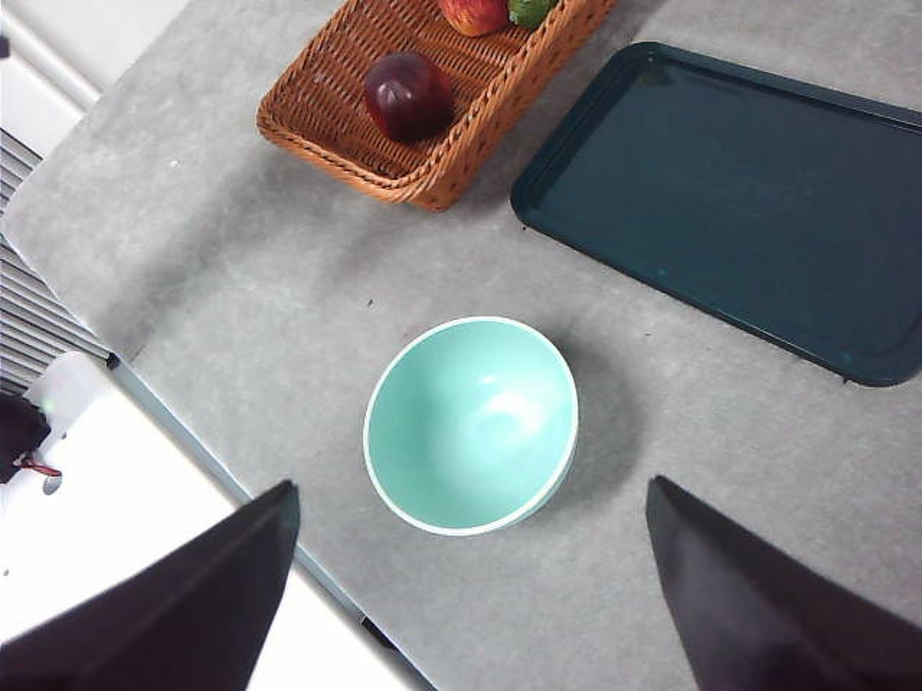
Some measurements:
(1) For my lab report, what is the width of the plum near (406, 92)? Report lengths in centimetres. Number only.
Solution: 6.1
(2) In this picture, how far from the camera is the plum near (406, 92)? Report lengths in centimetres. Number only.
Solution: 46.5
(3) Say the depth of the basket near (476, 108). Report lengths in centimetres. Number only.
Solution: 42.2
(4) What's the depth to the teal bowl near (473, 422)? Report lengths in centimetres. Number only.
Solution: 39.0
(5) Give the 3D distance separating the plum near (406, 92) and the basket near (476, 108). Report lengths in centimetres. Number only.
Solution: 7.1
